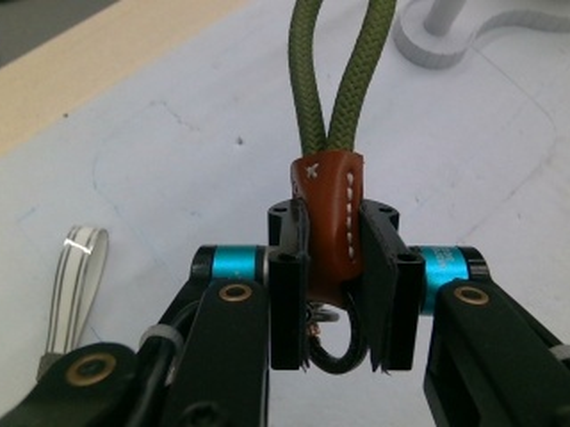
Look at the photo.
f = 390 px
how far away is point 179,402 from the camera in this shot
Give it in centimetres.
4.6
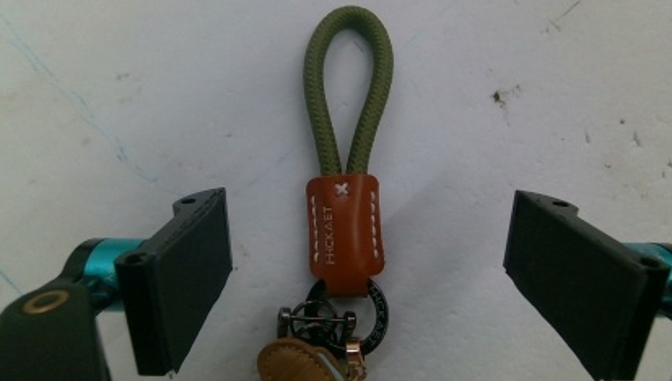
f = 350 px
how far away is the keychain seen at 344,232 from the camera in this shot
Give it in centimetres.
11.2
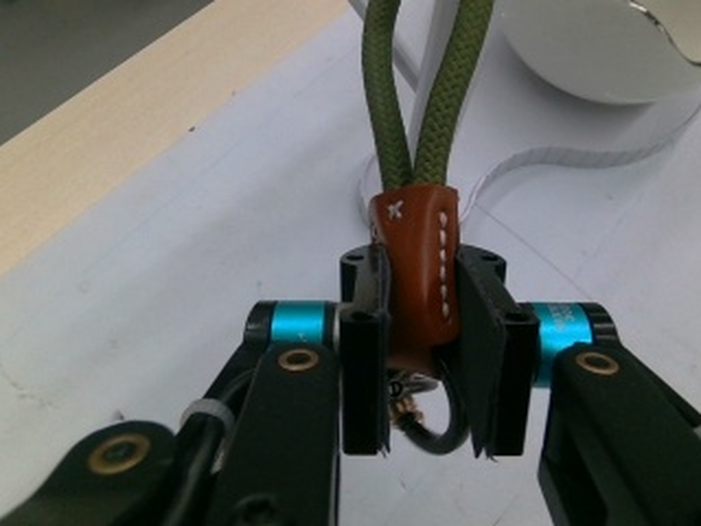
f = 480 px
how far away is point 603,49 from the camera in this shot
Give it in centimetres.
20.0
